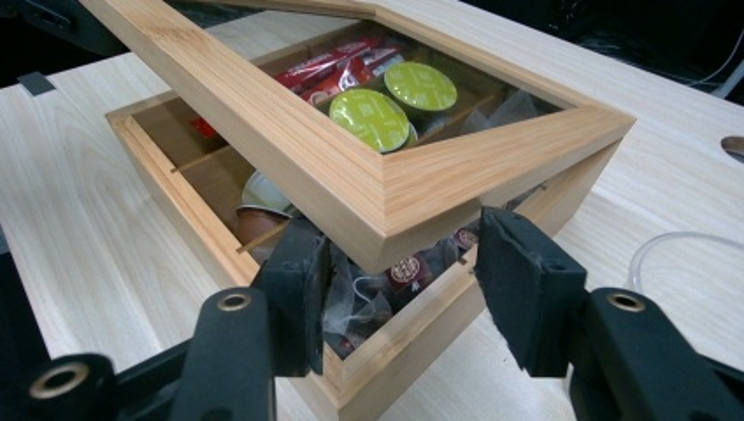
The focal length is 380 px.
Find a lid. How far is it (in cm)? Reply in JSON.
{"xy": [365, 111], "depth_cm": 24.7}
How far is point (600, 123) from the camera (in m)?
0.21
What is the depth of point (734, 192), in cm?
31.2
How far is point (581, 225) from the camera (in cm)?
28.3
